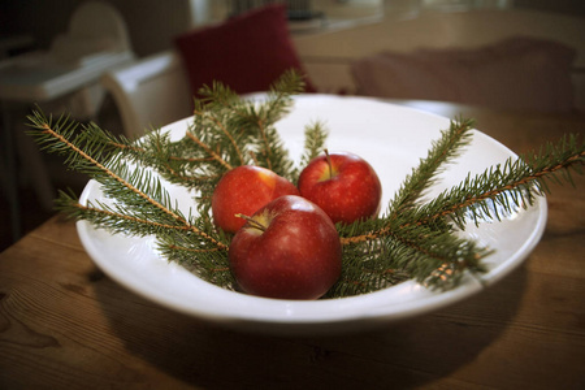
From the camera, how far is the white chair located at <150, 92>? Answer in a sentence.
The range from the camera to the white chair located at <150, 92> is 62.3 inches.
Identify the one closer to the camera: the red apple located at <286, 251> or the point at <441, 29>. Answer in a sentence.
Comparing how far the red apple located at <286, 251> and the point at <441, 29> are from the camera, the nearer is the red apple located at <286, 251>.
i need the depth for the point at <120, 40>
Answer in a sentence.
The point at <120, 40> lies at roughly 91.8 inches from the camera.
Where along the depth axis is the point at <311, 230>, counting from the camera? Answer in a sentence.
The camera is separated from the point at <311, 230> by 17.7 inches.
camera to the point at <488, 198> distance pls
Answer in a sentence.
Seen from the camera, the point at <488, 198> lies at a depth of 19.0 inches.
